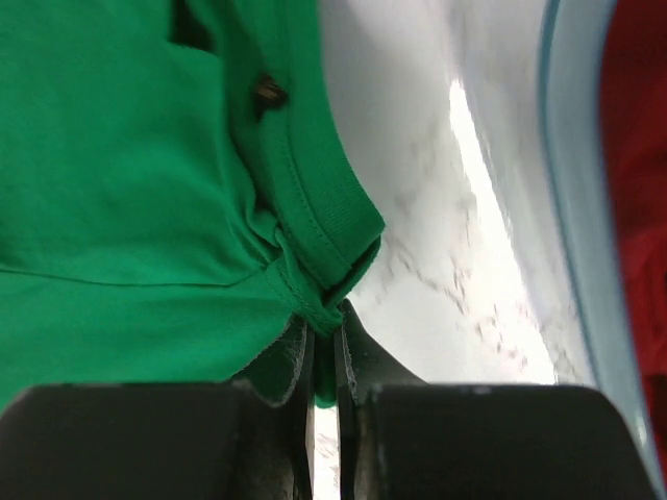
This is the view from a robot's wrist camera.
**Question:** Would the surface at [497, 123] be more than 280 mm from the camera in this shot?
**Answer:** no

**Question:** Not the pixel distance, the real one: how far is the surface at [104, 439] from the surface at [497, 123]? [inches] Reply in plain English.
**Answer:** The Euclidean distance from the surface at [104, 439] to the surface at [497, 123] measures 6.8 in.

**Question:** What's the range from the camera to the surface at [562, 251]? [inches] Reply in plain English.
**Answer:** The distance from the camera to the surface at [562, 251] is 7.3 in.

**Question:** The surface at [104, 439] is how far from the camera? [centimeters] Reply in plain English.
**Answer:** The range from the camera to the surface at [104, 439] is 3.1 cm.

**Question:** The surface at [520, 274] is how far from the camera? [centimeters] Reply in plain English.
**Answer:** The estimated depth of the surface at [520, 274] from the camera is 19.3 cm.

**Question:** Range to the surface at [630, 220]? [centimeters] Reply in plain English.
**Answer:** The camera sees the surface at [630, 220] at a depth of 15.5 cm.

